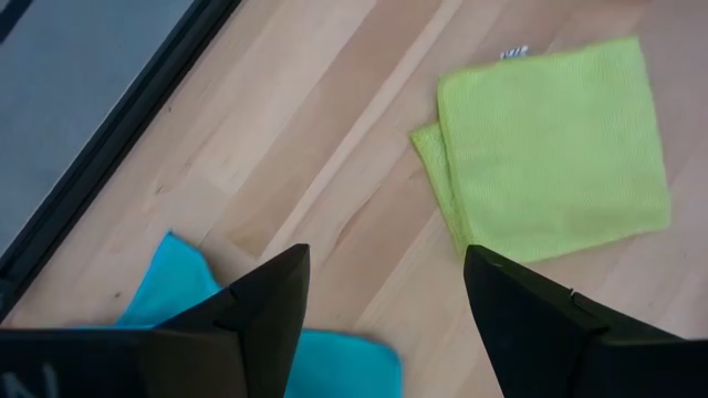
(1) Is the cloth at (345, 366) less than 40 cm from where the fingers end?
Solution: yes
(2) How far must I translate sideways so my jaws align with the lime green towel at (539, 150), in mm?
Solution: right by 136 mm
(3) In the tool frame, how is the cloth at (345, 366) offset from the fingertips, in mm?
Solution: left by 19 mm; down by 158 mm; forward by 120 mm
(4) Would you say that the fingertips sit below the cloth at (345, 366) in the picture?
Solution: no
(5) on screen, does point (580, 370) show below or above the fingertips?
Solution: below
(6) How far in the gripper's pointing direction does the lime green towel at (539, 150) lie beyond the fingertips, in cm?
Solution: about 18.9 cm
